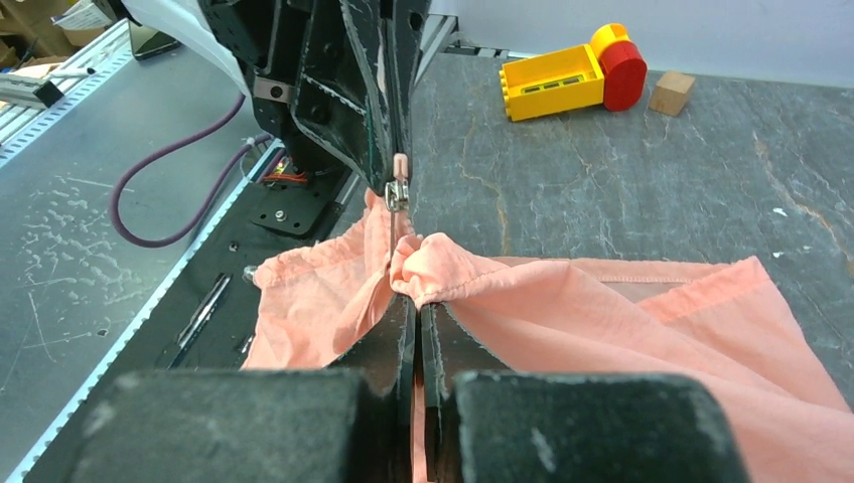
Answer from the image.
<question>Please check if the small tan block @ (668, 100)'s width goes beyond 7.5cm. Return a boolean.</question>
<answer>false</answer>
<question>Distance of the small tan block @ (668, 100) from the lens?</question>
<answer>roughly 44.5cm</answer>
